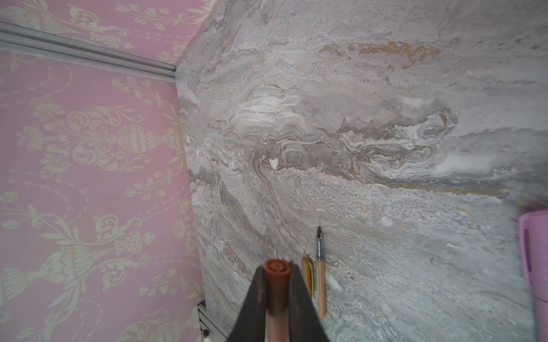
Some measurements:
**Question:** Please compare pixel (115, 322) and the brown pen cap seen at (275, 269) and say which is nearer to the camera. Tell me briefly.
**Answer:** Going with the brown pen cap seen at (275, 269).

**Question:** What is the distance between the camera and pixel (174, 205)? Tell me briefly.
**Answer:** It's 62.0 centimetres away.

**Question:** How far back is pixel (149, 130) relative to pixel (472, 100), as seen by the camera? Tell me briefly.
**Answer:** Around 43.8 centimetres deeper.

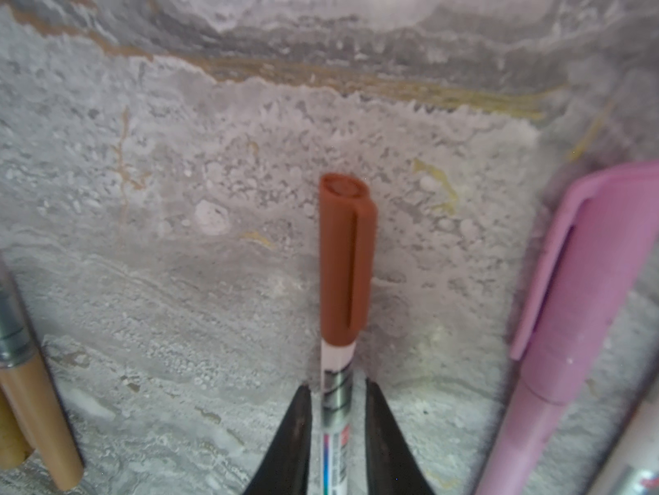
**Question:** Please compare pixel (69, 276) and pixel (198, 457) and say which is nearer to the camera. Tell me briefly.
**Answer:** Going with pixel (69, 276).

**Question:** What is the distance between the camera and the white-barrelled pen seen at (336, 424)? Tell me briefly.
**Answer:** It's 9.3 centimetres away.

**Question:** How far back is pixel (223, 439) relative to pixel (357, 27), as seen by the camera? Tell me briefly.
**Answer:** Around 6.4 centimetres deeper.

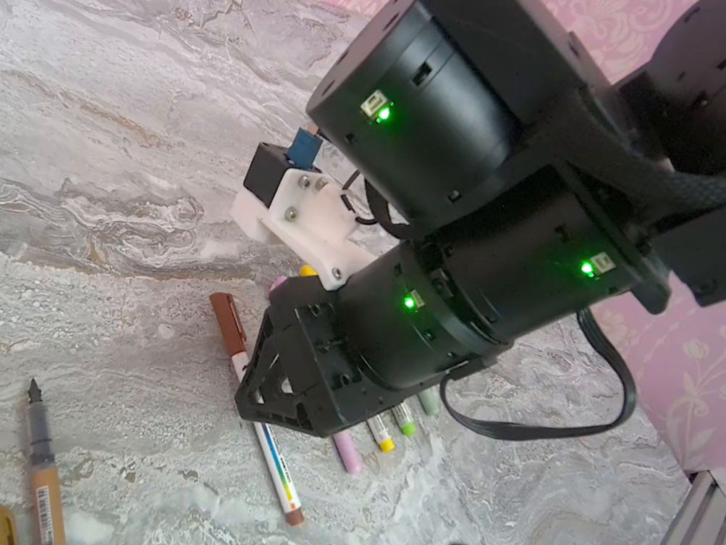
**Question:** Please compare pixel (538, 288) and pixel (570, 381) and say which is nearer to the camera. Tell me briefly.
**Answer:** Going with pixel (538, 288).

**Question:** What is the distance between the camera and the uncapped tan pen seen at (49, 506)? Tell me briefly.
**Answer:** It's 18.9 centimetres away.

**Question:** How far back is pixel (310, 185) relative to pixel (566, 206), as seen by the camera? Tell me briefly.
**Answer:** Around 8.8 centimetres deeper.

